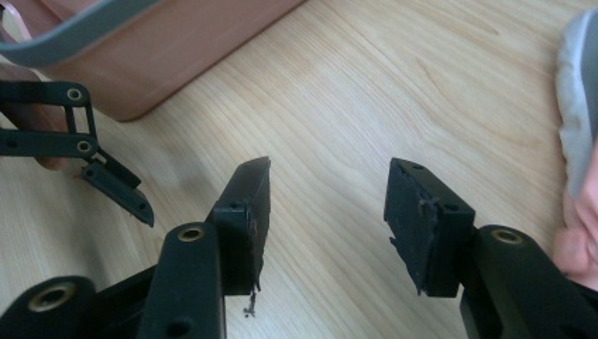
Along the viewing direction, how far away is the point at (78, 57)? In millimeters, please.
183 mm
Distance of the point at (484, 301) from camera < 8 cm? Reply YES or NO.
YES
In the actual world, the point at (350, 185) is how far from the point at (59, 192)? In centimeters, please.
22 cm
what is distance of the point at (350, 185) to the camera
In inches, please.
8 in
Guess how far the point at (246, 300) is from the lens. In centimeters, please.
18 cm
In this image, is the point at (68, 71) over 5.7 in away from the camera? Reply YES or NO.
YES
